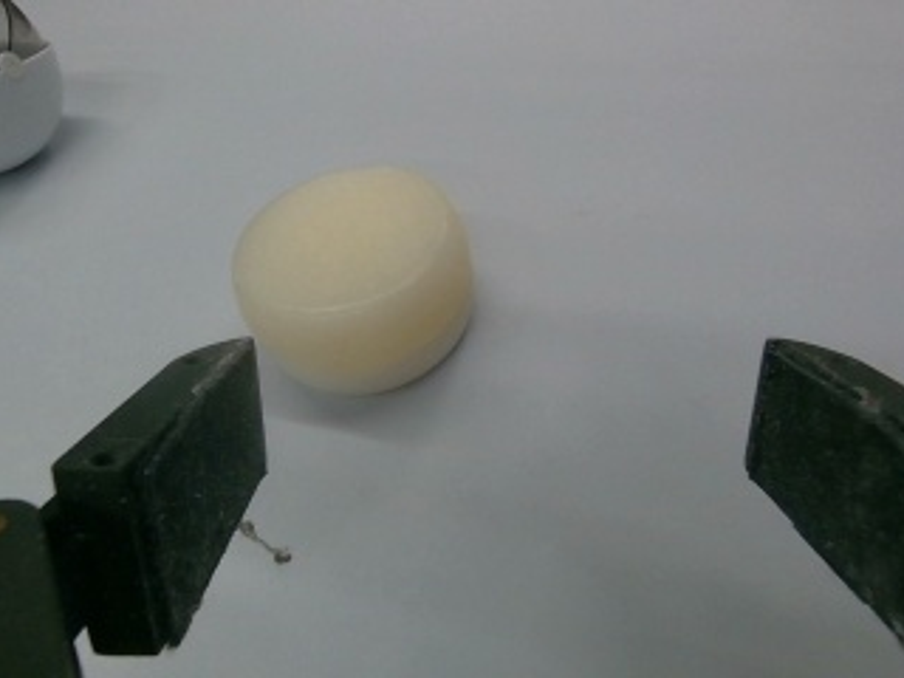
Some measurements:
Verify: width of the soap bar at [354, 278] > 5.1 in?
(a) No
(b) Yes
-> a
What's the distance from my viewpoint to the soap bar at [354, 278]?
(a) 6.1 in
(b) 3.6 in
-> a
